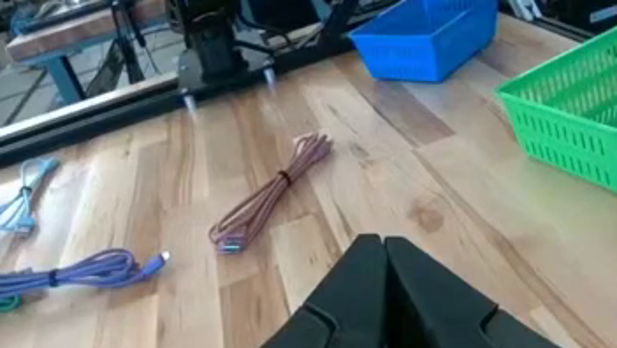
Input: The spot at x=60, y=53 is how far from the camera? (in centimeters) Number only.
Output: 174.0
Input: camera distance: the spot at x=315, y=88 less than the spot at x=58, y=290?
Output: no
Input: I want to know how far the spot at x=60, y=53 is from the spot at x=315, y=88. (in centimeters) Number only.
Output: 132.8
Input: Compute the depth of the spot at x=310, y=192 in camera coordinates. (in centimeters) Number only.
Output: 47.3
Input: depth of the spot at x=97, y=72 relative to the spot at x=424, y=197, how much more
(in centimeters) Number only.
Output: 168.3
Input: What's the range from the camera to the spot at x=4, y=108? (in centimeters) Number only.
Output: 408.3
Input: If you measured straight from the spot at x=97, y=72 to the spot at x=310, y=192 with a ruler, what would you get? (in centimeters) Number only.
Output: 184.2
